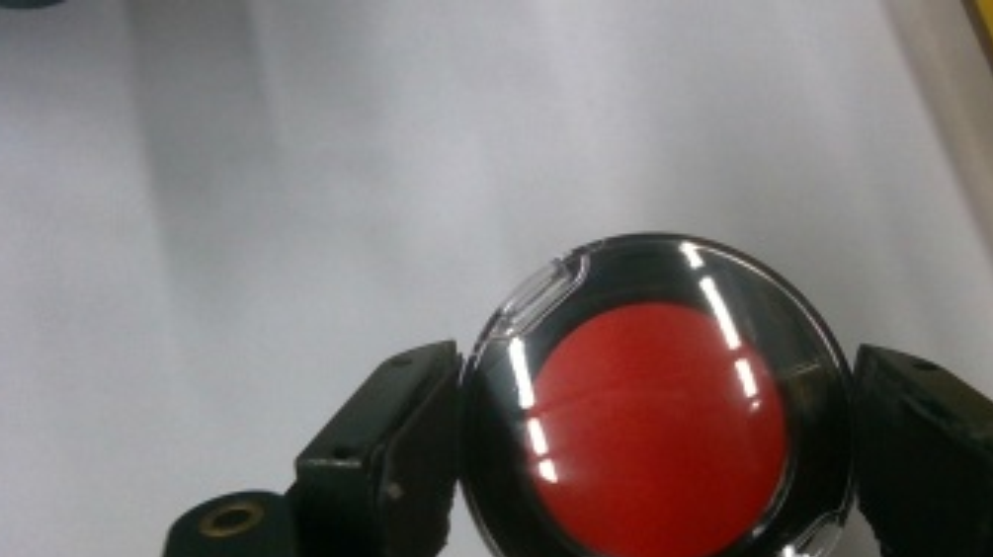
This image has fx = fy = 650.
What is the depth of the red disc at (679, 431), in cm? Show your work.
True size ≈ 3.4 cm
Opposite edges: (528, 449), (784, 420)
Size in pixels = √((784 − 528)² + (449 − 420)²) = 258 px
Depth = focal length × true size / size in pixels = 650 × 3.4 / 258 = 8.6 cm
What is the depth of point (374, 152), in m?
0.206
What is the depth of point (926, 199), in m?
0.206
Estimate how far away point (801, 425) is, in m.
0.083
